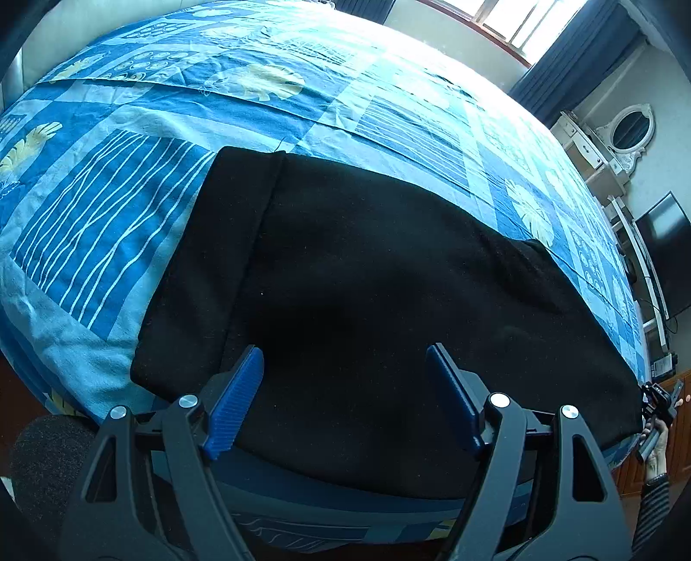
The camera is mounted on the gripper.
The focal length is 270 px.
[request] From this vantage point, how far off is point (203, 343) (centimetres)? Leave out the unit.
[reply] 11.2
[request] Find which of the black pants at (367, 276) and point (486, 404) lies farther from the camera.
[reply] black pants at (367, 276)
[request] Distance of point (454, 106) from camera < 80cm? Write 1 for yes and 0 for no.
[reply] 1
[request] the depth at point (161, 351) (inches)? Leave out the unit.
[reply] 3.9
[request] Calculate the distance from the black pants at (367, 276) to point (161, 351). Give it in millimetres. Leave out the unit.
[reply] 117
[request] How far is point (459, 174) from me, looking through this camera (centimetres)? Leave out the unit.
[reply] 27.2
